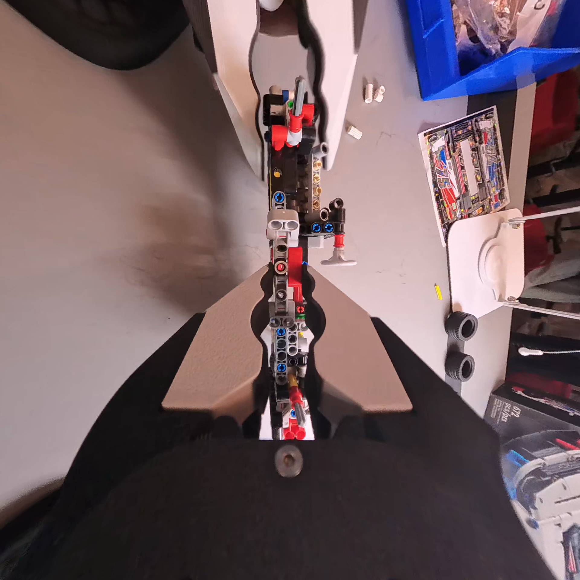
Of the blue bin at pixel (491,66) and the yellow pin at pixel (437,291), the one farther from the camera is the yellow pin.
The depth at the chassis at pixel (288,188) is 15 centimeters.
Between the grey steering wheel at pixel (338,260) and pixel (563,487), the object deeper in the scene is pixel (563,487).
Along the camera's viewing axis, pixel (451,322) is 37 centimeters out.
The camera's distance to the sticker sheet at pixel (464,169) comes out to 37 centimeters.
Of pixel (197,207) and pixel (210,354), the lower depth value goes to pixel (210,354).
